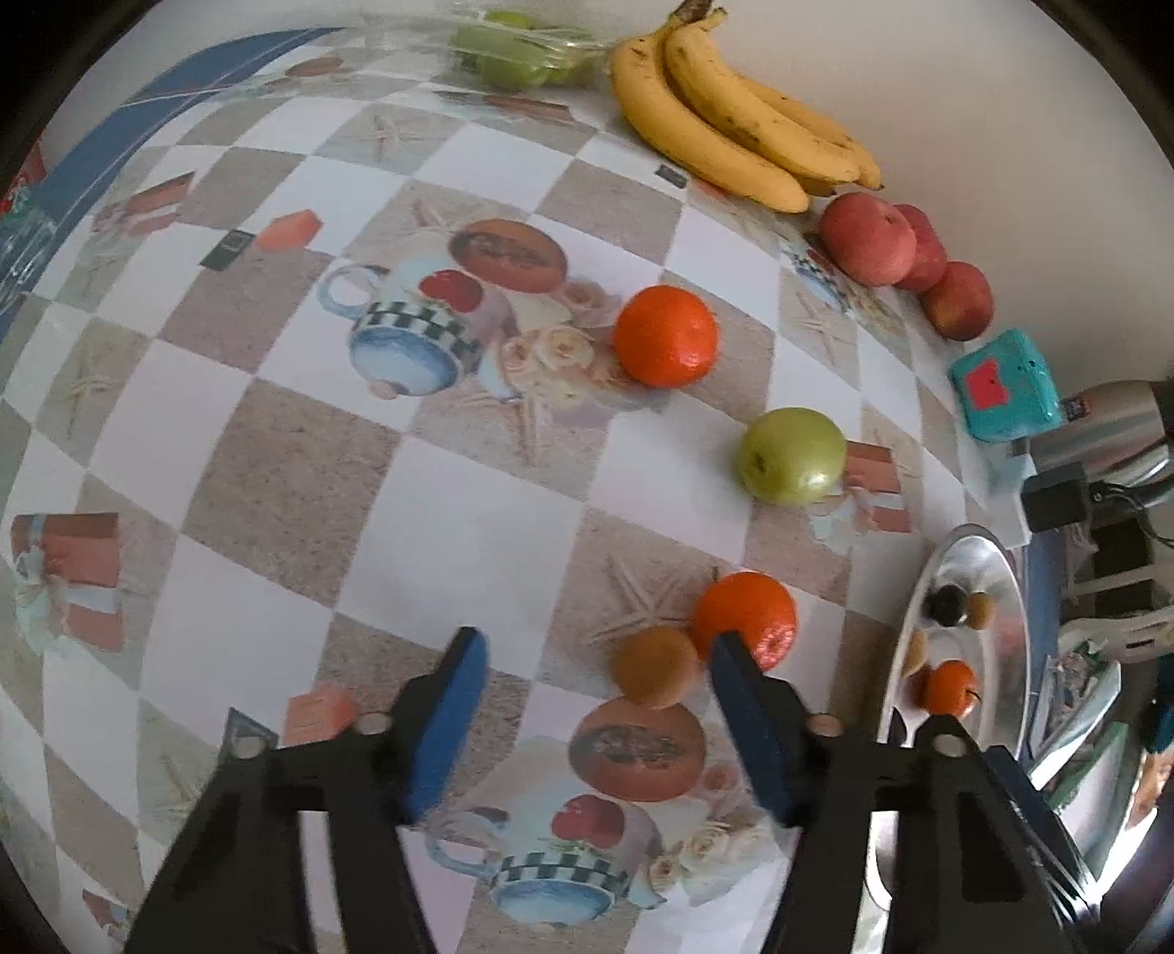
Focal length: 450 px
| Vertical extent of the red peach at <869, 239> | 5.2 cm |
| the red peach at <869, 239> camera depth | 21.8 cm |
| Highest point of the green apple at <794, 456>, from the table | 3.3 cm |
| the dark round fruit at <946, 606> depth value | 20.1 cm |
